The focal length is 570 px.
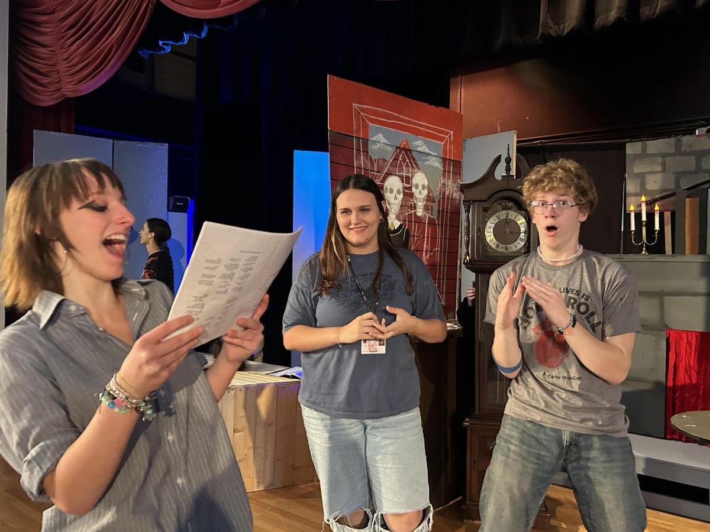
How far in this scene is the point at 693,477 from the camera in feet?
10.6

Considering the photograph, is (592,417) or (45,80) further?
(45,80)

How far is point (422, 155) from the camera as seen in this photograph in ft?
10.3

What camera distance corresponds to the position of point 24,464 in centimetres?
86

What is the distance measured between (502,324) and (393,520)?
32.2 inches

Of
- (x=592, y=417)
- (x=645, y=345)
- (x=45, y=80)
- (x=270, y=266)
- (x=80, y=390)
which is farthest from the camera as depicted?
(x=45, y=80)

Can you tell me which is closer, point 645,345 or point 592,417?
point 592,417

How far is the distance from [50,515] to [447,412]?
2.47 metres

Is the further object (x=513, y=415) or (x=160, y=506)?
(x=513, y=415)

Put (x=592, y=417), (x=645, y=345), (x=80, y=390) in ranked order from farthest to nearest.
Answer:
(x=645, y=345) → (x=592, y=417) → (x=80, y=390)

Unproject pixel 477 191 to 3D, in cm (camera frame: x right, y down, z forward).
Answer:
(63, -38, 295)

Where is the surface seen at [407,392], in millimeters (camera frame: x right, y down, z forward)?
(186, 448, 2037)

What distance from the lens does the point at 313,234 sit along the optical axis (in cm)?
519

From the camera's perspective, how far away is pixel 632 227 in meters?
3.81

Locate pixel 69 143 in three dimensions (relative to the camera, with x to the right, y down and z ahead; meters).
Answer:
(-2.45, -1.05, 4.92)

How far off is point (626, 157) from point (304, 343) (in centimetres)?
317

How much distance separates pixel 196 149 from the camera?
5926mm

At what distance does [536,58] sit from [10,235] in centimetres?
430

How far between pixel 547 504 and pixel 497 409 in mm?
734

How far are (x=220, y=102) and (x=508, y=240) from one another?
12.0 feet

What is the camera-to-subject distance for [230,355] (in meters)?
1.24

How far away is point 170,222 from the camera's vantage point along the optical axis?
19.4 ft

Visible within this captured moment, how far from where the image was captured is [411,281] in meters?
2.15
